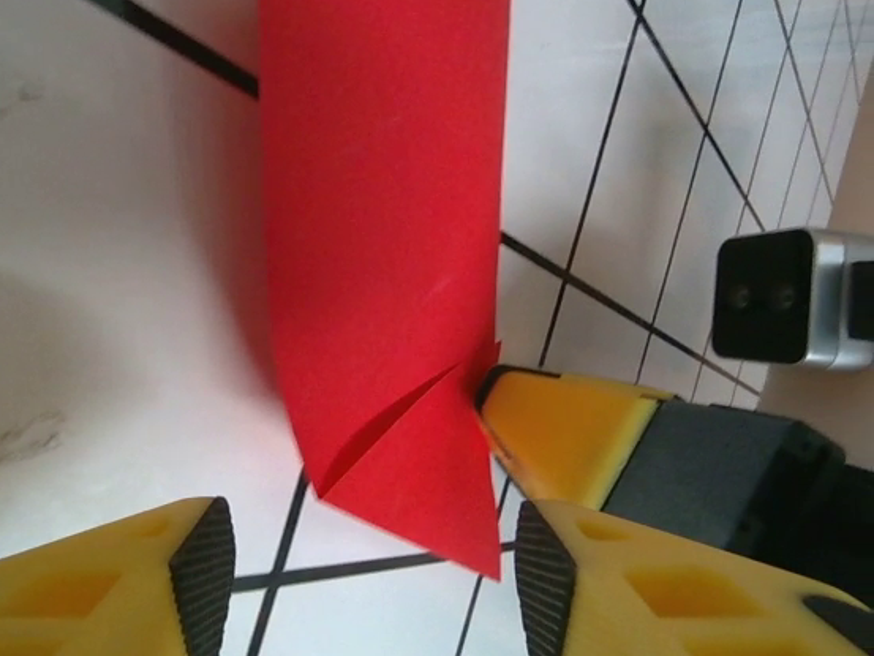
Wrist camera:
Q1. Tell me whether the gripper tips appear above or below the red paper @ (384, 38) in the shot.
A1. below

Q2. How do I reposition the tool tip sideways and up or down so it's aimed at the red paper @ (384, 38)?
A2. right: 0.002m / up: 0.063m

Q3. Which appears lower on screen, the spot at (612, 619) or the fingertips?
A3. the spot at (612, 619)

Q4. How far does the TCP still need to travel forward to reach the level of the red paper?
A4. 0.071m

